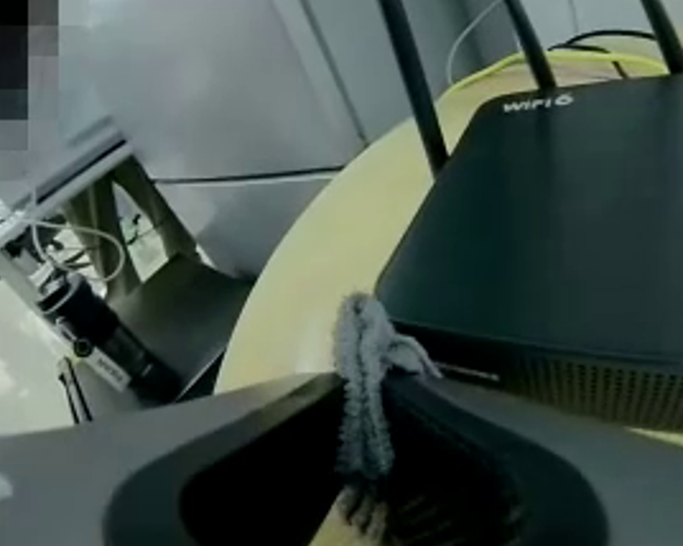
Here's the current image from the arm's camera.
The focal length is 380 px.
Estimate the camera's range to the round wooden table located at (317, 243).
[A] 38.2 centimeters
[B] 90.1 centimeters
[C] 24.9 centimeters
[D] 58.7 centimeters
C
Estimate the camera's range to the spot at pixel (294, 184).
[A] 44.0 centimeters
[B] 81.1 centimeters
A
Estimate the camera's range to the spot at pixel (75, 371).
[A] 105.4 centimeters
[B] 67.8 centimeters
B
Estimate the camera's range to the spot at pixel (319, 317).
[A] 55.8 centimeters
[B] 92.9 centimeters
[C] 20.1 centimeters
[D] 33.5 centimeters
C
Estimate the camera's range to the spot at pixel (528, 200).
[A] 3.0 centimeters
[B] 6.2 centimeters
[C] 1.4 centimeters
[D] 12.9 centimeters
D
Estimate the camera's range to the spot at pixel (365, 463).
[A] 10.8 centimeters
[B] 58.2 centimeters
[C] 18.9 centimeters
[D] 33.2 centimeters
A
